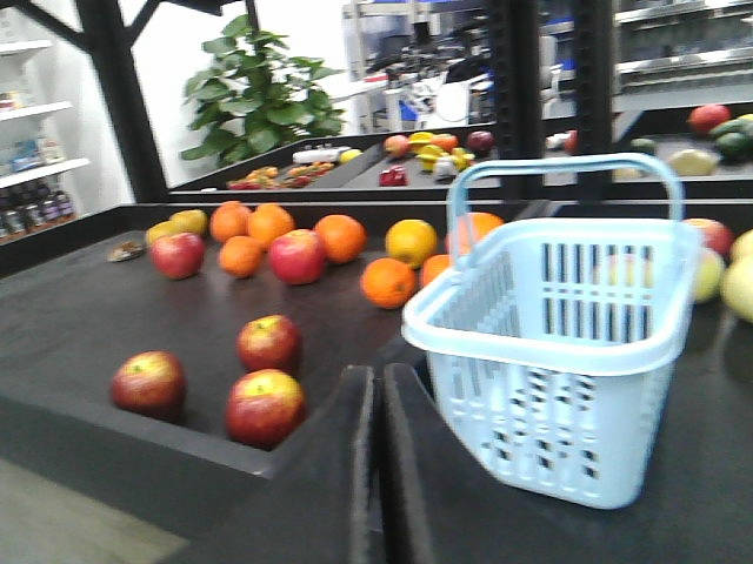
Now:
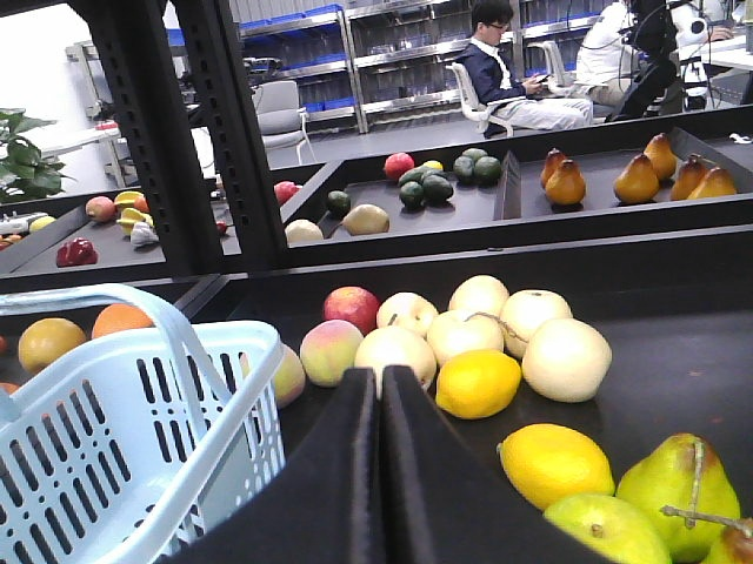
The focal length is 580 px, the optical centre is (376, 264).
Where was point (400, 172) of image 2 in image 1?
[711, 124]
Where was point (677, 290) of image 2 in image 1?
out of view
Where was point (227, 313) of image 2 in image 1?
hidden
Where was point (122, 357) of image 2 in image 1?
[530, 240]
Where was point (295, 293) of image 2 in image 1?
hidden
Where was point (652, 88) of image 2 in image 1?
out of view
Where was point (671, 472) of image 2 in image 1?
out of view
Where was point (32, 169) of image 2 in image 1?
[322, 113]
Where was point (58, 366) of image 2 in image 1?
[493, 236]
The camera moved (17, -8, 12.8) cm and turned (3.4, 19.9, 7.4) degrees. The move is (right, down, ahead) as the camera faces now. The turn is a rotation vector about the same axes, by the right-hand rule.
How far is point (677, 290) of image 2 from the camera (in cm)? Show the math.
Match in image 1: out of view, so can't triangulate
Depth by eye ≈ 75.0 cm
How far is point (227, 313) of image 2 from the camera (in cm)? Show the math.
Match in image 1: hidden, so can't triangulate
Depth by eye ≈ 84.9 cm
